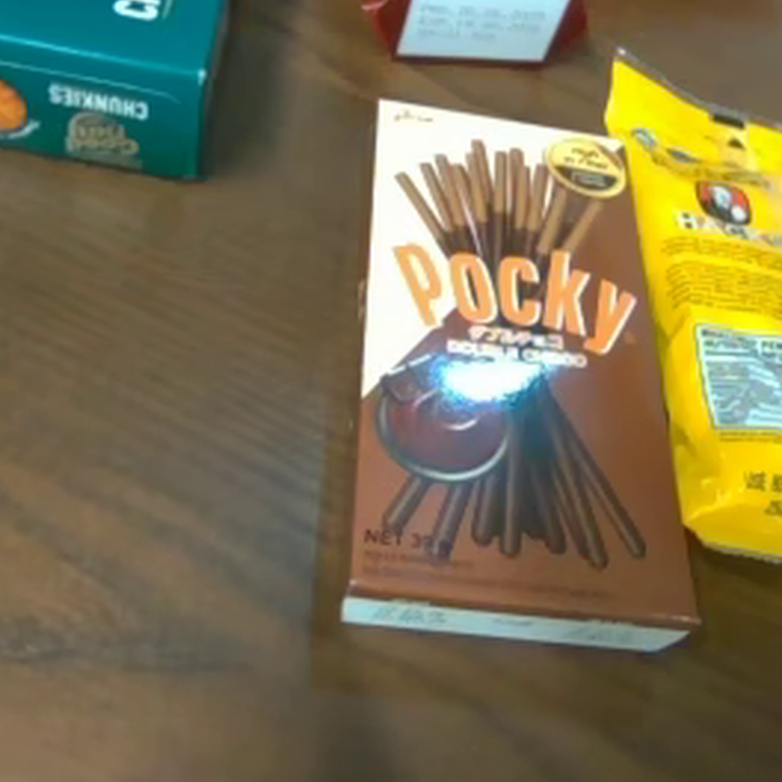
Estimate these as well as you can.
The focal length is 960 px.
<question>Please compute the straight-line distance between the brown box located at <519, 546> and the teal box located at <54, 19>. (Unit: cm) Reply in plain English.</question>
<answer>Best guess: 17.1 cm.</answer>
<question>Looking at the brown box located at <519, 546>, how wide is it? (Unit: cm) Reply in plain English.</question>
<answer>It measures about 7.3 cm.</answer>
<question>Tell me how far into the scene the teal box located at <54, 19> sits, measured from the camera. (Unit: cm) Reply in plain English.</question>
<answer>24.0 cm, roughly.</answer>
